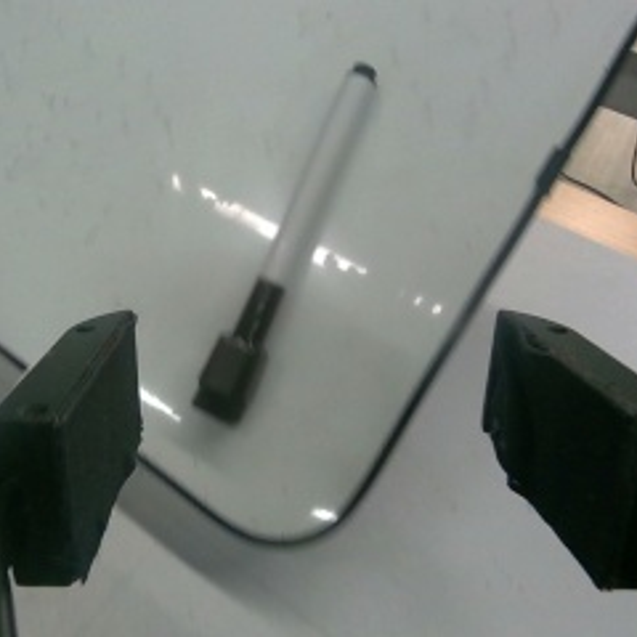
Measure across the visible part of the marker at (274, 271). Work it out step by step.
Real span ≈ 12.4 cm
Edges: (213, 414), (363, 65)
Span in the image = sqrt((363 - 213)^2 + (414 - 65)^2) = 380 px
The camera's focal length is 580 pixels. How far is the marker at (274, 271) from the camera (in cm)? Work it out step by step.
Distance = focal length * real span / span in the image = 580 * 12.4 / 380 = 18.9 cm
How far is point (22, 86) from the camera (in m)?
0.233
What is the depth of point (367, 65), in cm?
19.0
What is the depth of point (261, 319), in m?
0.179
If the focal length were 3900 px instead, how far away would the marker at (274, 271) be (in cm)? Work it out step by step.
Distance = focal length * real span / span in the image = 3900 * 12.4 / 380 = 127.3 cm
